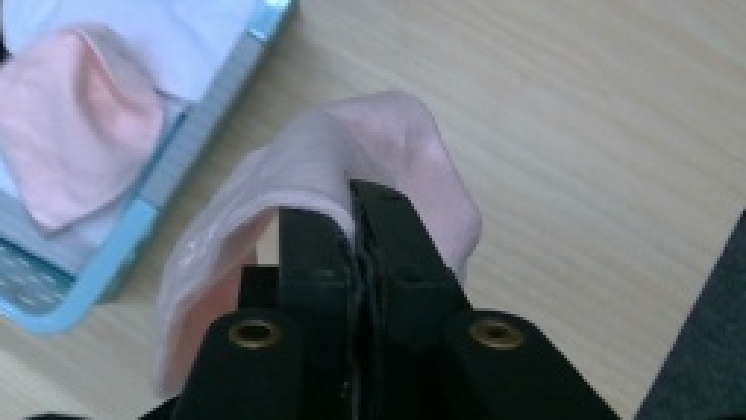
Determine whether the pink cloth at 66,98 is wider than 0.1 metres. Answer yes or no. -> no
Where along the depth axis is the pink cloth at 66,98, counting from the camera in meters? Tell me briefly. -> It's about 0.293 metres away.
